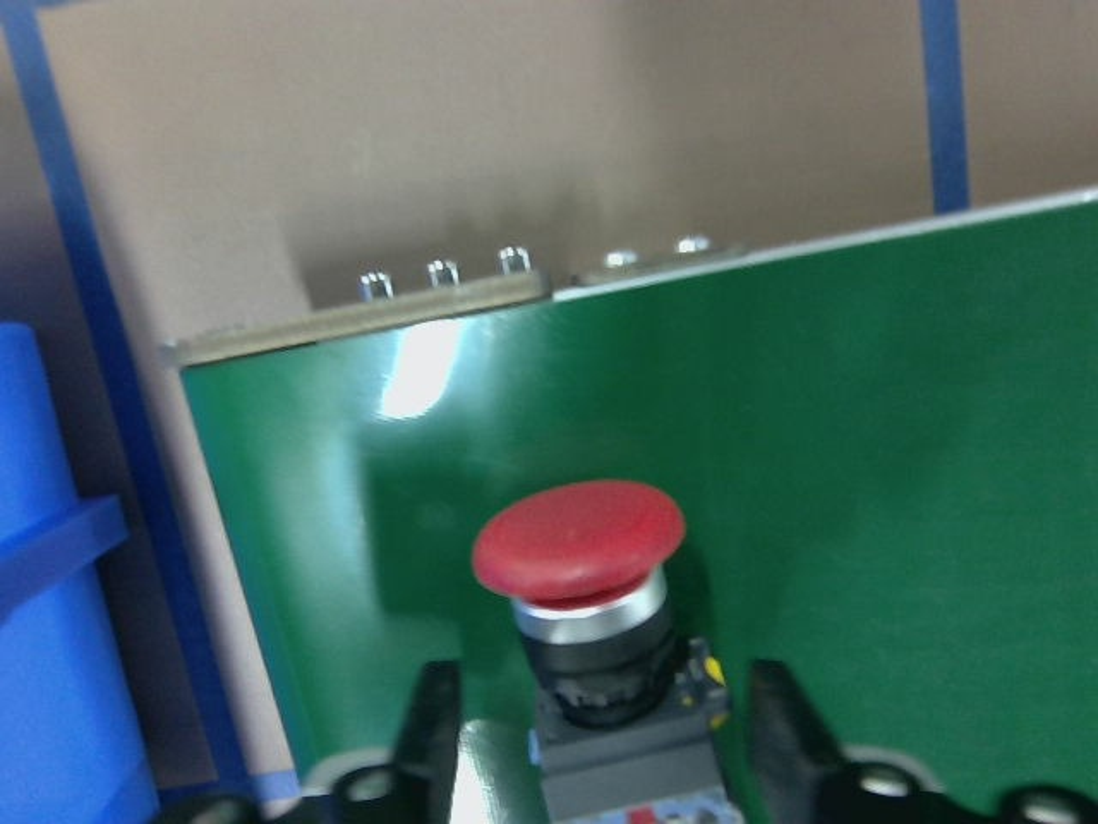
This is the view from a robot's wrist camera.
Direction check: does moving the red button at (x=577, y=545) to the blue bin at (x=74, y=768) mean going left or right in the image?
left
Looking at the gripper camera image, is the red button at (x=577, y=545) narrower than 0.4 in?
no
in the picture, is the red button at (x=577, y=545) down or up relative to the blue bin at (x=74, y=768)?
up
